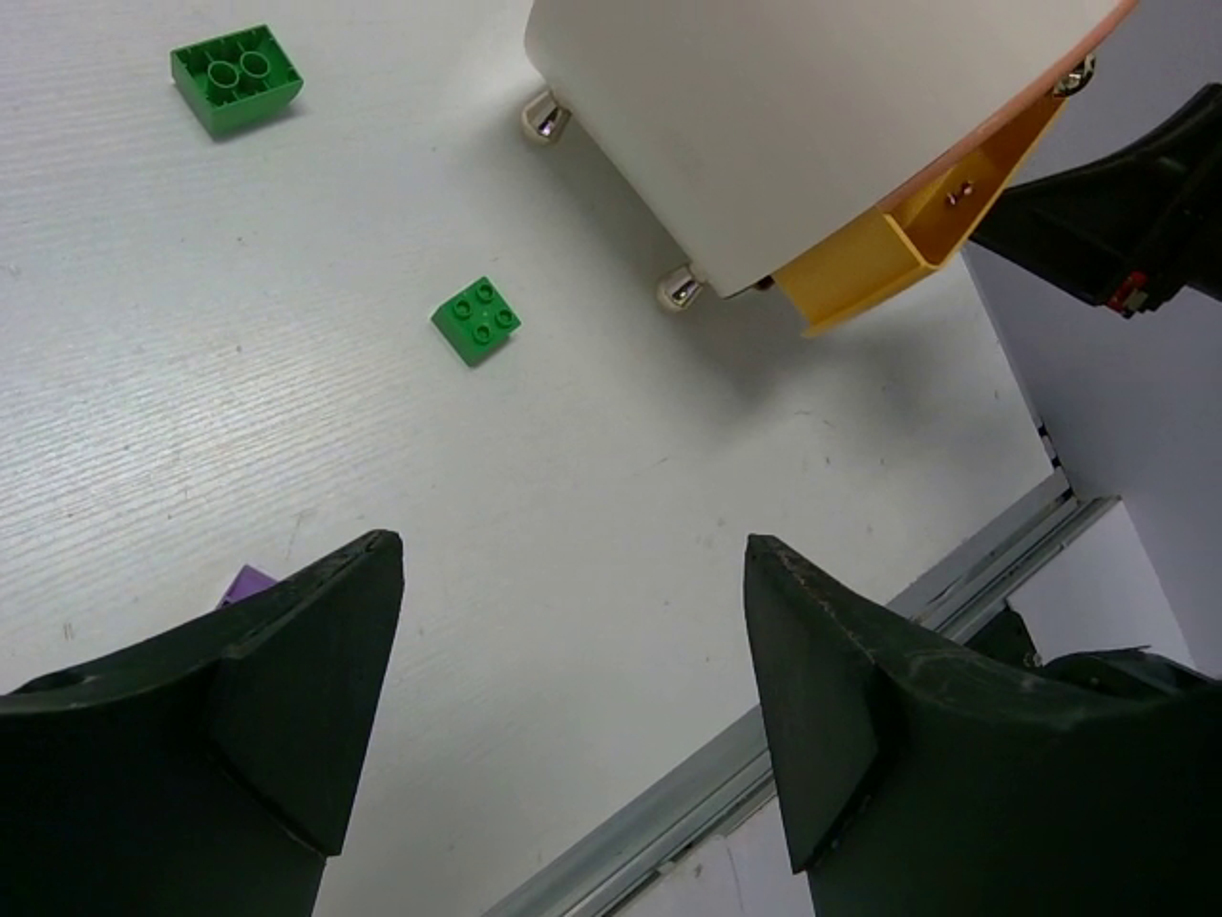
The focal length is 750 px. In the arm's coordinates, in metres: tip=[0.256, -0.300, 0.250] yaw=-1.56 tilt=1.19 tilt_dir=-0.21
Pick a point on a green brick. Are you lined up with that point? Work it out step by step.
Green brick: pixel (235, 77)
Where the gripper would land if lowered straight down: (345, 608)
Error right in the image ~ -0.076 m
Error up in the image ~ 0.239 m
Image right, in the arm's axes = (cos(yaw), sin(yaw)) = (cos(-1.56), sin(-1.56)) = (0.011, -1.000)
Image up, in the arm's axes = (-sin(yaw), cos(yaw)) = (1.000, 0.011)
Move = error right * image right + error up * image up = -0.076 * (0.011, -1.000) + 0.239 * (1.000, 0.011) = (0.238, 0.079) m
Target = tip + move = (0.256, -0.300) + (0.238, 0.079) = (0.494, -0.221) m
Length of the move = sqrt(0.238**2 + 0.079**2) = 0.251 m
Lined up (within 0.02 m)? 0.251 >= 0.02, so no
